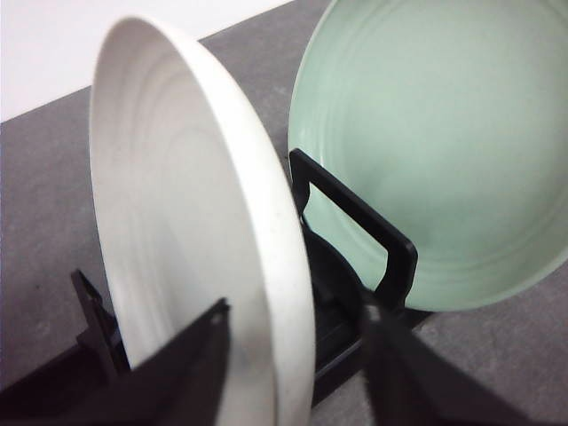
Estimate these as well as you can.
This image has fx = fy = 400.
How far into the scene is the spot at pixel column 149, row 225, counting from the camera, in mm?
approx. 237 mm
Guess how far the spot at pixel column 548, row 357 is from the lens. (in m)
approx. 0.229 m
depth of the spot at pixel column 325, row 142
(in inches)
approx. 11.8 in
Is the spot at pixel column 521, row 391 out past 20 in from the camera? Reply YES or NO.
NO
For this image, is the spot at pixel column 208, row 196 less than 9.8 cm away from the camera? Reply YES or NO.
NO
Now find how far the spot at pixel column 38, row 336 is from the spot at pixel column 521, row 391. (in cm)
approx. 30.9 cm
